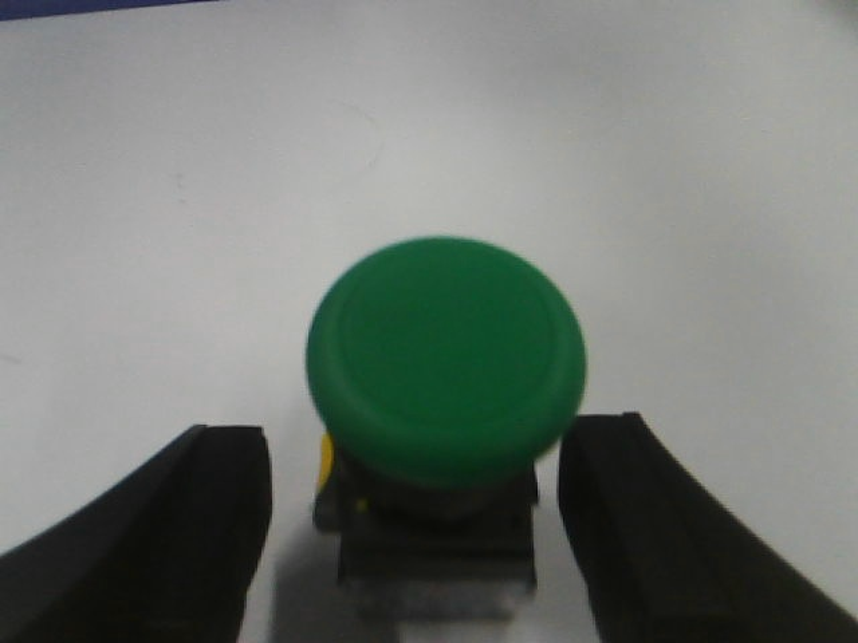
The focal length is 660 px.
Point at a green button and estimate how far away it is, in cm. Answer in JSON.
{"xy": [448, 361], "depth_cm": 8.8}
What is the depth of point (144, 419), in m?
0.165
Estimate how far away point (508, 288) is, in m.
0.095
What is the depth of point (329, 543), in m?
0.150
